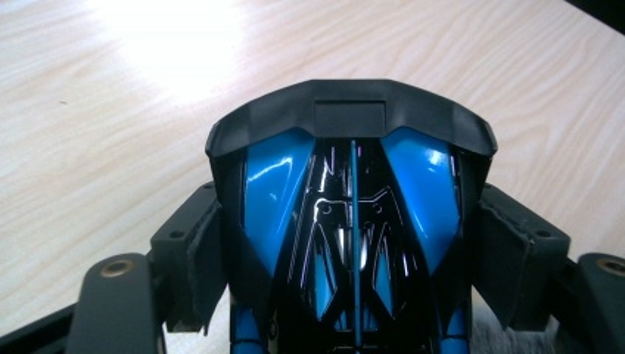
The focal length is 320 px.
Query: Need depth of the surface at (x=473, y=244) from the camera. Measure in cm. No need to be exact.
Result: 8 centimetres.
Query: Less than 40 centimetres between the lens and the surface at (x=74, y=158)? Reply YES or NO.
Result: YES.
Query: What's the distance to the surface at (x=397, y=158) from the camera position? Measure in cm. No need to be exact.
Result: 7 centimetres.
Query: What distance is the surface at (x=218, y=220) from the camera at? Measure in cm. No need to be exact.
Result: 8 centimetres.
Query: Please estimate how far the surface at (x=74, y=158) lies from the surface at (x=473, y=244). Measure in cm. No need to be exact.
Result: 22 centimetres.
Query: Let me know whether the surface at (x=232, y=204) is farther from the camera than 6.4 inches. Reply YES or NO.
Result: NO.
